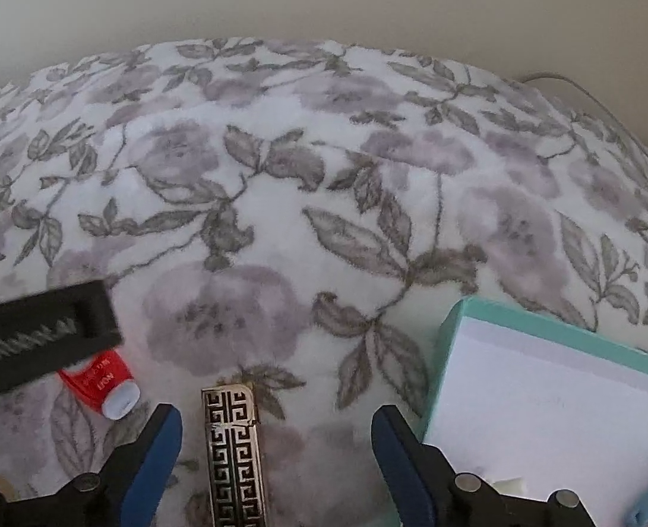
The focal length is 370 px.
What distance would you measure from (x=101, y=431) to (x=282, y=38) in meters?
0.360

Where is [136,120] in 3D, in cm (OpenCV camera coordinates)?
(-13.8, -11.5, 23.9)

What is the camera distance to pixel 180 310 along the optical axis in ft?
0.531

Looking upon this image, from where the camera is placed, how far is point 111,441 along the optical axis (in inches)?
4.99

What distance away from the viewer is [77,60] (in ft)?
1.143

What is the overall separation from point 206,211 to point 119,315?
74 mm

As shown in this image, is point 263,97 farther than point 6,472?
Yes

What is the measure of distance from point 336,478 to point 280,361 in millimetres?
55

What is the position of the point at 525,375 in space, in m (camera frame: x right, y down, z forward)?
(0.095, 0.047, 0.145)

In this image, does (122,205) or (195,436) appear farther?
(122,205)

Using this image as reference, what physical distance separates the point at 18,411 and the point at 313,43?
1.219 feet

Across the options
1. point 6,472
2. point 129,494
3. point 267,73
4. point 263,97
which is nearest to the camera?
point 129,494

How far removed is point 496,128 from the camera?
0.242 m

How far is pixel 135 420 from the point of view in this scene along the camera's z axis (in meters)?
0.133

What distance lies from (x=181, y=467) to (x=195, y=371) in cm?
4.3

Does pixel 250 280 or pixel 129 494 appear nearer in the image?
pixel 129 494

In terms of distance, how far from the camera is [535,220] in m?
0.192

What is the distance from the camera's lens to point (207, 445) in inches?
4.63

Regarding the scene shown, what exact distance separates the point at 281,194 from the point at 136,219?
0.085 m

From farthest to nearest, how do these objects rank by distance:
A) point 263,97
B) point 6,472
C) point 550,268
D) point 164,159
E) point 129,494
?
point 263,97 > point 164,159 > point 550,268 > point 6,472 > point 129,494

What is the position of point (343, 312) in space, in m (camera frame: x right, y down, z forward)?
(0.009, 0.022, 0.163)

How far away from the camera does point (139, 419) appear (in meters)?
0.134

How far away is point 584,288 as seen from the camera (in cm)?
17.4
